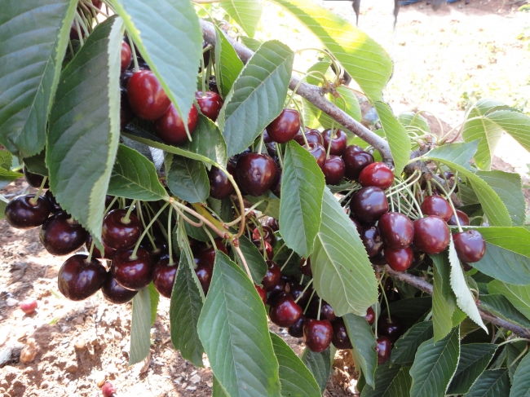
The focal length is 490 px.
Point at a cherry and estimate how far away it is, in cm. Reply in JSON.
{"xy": [147, 95], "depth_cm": 26.9}
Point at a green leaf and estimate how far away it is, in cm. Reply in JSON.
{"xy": [86, 127], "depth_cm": 23.9}
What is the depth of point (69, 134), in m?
0.243
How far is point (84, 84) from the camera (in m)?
0.243
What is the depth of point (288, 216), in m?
0.343
